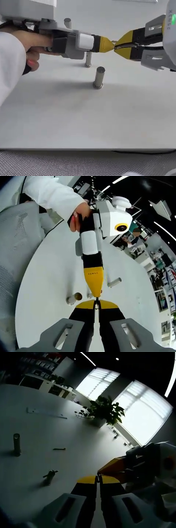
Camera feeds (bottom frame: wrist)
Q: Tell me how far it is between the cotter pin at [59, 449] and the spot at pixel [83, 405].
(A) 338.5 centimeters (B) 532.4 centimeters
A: (A) 338.5 centimeters
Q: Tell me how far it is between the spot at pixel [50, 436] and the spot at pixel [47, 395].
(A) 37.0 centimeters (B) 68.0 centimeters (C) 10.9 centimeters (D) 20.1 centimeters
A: (B) 68.0 centimeters
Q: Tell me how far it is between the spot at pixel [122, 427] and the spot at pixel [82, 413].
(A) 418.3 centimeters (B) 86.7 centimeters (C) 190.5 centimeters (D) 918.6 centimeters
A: (C) 190.5 centimeters
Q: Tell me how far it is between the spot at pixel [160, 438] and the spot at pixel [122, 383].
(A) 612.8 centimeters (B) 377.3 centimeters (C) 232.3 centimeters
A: (C) 232.3 centimeters
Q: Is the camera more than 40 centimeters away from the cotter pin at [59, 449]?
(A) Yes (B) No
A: (B) No
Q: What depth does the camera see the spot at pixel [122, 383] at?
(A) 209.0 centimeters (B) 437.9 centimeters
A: (A) 209.0 centimeters
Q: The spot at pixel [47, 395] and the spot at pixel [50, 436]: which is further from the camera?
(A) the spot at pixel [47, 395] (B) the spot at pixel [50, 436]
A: (A) the spot at pixel [47, 395]
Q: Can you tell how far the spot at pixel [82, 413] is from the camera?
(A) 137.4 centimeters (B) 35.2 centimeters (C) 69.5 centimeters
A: (C) 69.5 centimeters
